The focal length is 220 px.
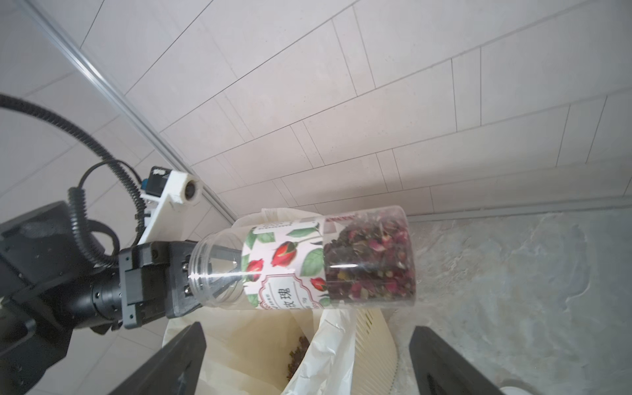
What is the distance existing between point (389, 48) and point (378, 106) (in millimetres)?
93

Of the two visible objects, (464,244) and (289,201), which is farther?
(289,201)

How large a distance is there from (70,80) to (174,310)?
2.362 feet

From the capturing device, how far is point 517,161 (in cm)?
44.1

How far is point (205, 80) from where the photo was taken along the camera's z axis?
523mm

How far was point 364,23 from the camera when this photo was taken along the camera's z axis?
0.361m

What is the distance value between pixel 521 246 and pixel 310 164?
18.82 inches

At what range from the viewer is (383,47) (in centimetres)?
37.6

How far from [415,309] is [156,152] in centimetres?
83.8

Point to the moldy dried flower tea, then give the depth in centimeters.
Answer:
(369,263), 13.1 centimeters

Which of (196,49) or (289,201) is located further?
(289,201)

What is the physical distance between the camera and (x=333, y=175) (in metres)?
0.608

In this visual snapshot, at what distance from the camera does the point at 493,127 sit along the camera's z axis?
0.412 metres

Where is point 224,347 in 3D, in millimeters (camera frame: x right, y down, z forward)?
(-133, 209, 359)

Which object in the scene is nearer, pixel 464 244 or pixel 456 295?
pixel 456 295

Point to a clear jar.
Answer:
(223,263)

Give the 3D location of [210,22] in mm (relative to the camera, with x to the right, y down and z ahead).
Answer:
(-186, -339, 429)

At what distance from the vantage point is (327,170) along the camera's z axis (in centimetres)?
60.2

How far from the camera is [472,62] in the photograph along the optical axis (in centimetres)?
35.6
